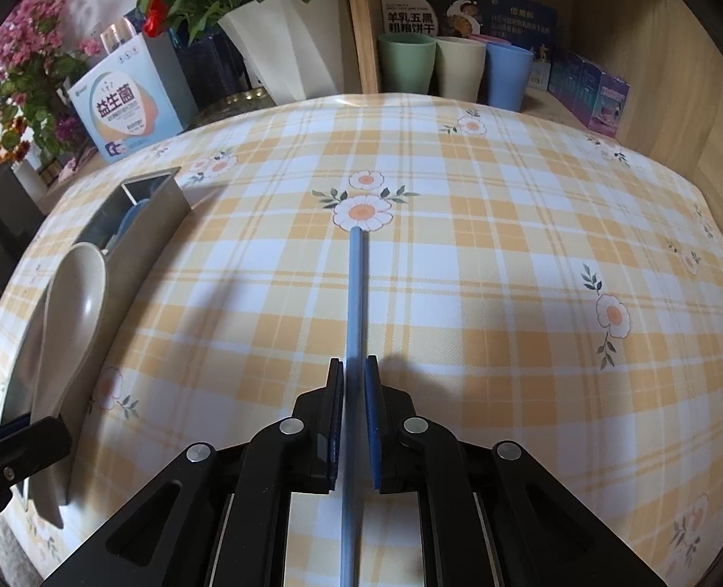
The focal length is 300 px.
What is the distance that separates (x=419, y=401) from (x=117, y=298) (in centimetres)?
20.1

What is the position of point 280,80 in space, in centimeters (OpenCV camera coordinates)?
(-9.8, -26.7, 29.4)

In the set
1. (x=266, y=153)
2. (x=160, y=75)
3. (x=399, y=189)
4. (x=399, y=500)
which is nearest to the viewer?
(x=399, y=500)

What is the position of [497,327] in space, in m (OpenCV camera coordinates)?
(0.069, 0.017, 0.139)

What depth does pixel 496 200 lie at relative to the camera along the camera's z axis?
19.3cm

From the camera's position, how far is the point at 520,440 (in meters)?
0.107

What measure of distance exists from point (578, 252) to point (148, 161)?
50.8 cm

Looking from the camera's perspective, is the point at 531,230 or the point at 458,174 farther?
the point at 458,174

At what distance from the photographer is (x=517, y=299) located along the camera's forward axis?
147 mm

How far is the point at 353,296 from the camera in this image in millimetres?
155

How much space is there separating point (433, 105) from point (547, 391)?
0.960ft

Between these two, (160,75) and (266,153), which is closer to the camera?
(266,153)

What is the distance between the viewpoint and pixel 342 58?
283mm

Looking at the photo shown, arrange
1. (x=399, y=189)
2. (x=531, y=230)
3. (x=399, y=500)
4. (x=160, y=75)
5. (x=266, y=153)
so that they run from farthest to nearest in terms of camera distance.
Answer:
(x=160, y=75)
(x=266, y=153)
(x=399, y=189)
(x=531, y=230)
(x=399, y=500)

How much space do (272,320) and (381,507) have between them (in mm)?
106

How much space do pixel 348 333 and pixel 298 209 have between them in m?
0.105

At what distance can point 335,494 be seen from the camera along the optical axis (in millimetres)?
103

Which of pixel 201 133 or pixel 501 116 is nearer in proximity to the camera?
pixel 501 116

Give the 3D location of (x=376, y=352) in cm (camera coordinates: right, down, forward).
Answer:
(0.7, 2.8, 13.8)

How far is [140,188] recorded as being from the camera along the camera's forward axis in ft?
0.694

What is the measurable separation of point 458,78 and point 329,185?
0.853ft

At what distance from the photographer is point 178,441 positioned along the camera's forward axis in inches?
4.60

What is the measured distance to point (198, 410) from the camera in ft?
0.415
